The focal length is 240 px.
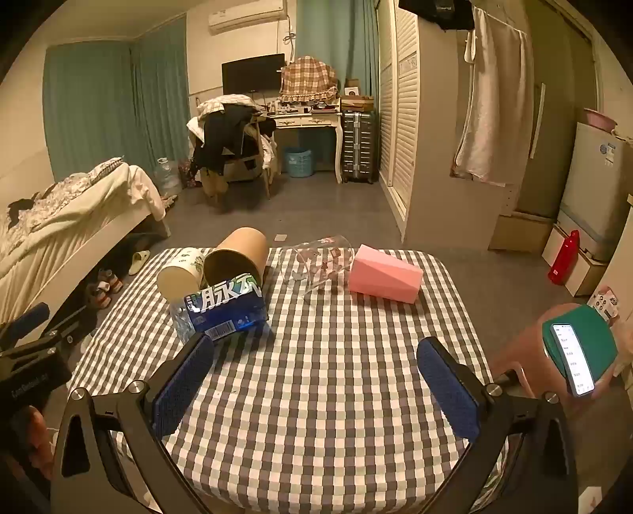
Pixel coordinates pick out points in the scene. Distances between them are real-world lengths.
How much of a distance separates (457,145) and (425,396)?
1228mm

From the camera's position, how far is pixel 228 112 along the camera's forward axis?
1335mm

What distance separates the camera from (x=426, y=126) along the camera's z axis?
3.146ft

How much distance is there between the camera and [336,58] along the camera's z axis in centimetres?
185.7

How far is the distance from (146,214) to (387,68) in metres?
2.239

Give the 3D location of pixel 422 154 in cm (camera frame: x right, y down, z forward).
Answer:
(53.0, -55.5, 105.1)

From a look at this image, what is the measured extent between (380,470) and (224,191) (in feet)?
7.249

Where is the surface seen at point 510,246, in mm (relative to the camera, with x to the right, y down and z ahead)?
(1337, -134, 1291)

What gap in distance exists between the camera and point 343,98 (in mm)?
1940

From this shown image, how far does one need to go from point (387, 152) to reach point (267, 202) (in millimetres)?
1152

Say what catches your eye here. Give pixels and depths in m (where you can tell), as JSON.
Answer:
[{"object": "white patterned paper cup", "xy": [182, 272], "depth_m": 0.309}, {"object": "brown paper cup", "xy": [237, 257]}, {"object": "blue-labelled water bottle", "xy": [221, 314]}, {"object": "pink faceted cup", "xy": [385, 272], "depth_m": 0.313}, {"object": "phone", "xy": [573, 356]}, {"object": "clear glass cup", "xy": [321, 265]}]

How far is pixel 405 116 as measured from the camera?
1.364 meters

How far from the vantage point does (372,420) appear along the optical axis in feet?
0.665

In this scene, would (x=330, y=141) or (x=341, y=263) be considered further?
(x=330, y=141)

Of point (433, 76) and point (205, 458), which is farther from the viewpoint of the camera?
point (433, 76)

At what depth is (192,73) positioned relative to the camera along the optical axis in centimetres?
202.3

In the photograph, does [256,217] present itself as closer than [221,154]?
No

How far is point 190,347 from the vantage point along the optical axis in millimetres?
86
